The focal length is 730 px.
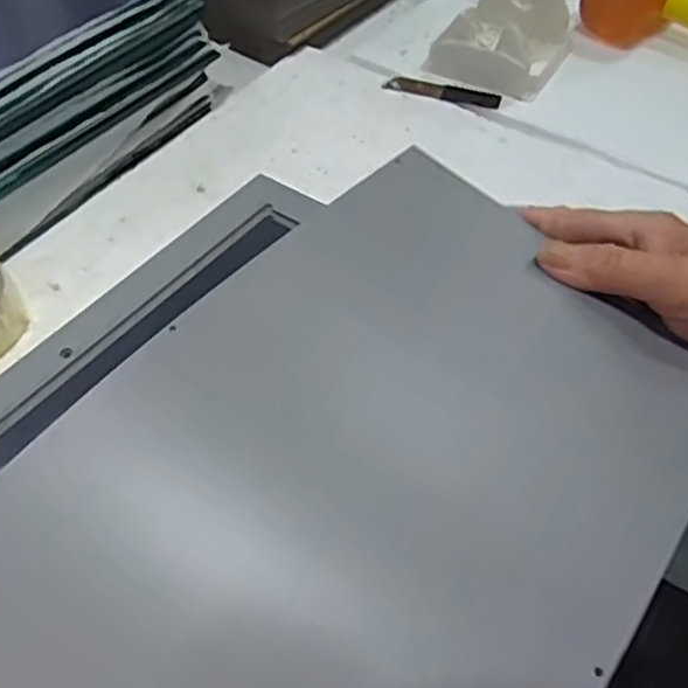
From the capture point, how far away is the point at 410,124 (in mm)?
641

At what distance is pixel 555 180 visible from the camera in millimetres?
624

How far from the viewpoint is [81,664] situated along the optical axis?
0.373m

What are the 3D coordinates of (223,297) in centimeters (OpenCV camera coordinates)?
(-6.7, -2.6, 40.2)

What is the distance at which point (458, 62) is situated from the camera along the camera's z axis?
2.198 feet

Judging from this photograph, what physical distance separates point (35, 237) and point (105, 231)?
0.183 feet

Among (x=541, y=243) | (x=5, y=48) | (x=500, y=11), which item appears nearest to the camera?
(x=541, y=243)

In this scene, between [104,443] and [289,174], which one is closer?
[104,443]

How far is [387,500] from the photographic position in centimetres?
40.9

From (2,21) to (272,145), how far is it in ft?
0.909

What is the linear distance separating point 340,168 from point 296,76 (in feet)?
0.505

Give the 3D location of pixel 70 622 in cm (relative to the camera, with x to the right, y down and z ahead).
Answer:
(-14.5, 14.7, 38.1)

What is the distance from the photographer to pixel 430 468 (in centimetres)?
40.4

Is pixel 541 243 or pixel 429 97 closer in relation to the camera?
pixel 541 243

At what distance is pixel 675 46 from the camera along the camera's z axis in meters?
0.734

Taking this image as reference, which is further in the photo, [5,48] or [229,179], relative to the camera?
[5,48]

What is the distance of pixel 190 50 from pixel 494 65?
0.869 feet

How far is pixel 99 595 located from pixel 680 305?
325mm

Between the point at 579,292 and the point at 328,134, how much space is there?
331 millimetres

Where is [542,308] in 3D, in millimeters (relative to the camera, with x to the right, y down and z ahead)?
(96, -17, 363)

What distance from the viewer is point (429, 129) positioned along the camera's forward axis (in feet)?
2.089

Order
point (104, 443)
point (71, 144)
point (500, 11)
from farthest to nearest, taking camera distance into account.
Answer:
point (500, 11) → point (71, 144) → point (104, 443)

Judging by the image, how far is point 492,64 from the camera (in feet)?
2.156
